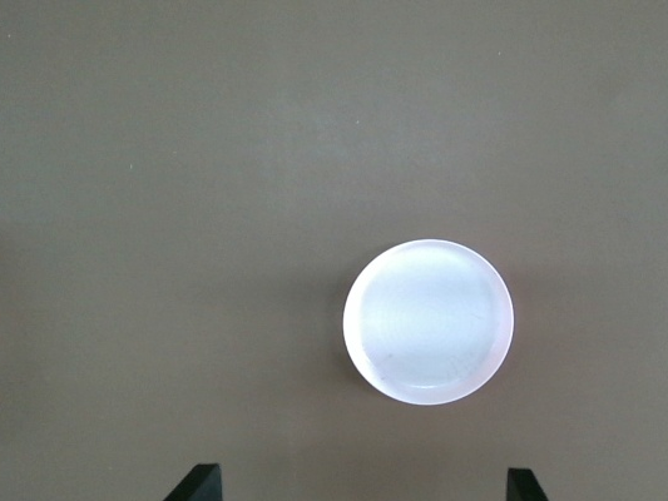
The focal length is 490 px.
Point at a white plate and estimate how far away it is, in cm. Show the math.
Location: (429, 316)
Edges: (344, 321), (513, 321)
Size in pixels = 513 - 344 = 169 px
True size ≈ 18.4 cm
Depth = focal length × true size / size in pixels = 490 × 18.4 / 169 = 53.3 cm
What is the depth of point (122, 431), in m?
0.559
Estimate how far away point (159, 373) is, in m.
0.547
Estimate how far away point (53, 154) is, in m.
0.499
